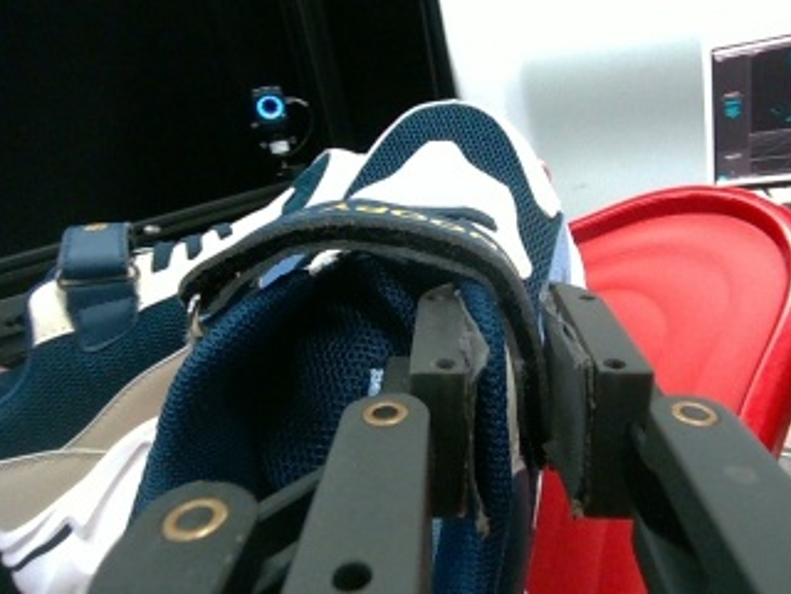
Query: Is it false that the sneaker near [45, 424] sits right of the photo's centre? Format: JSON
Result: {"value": "yes"}
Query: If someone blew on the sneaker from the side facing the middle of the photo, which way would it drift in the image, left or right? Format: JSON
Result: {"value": "left"}
